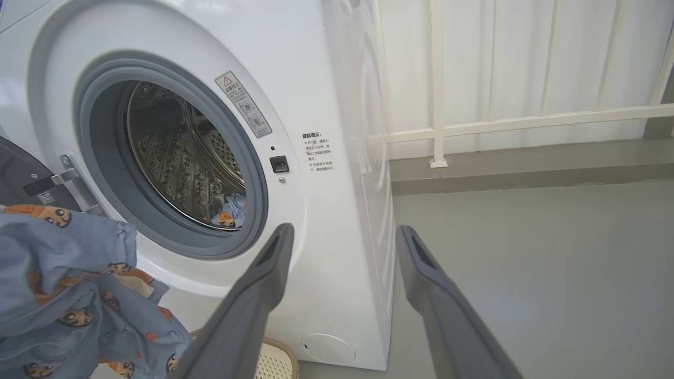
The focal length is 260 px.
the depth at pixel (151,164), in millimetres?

502mm from the camera.

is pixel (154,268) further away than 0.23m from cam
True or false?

True.

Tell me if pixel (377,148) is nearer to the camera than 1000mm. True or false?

True.

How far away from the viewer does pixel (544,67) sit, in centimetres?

That's 79.7cm.

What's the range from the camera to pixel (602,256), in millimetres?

I'd say 593mm.

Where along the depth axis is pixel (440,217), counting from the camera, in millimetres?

The camera is 860mm from pixel (440,217).

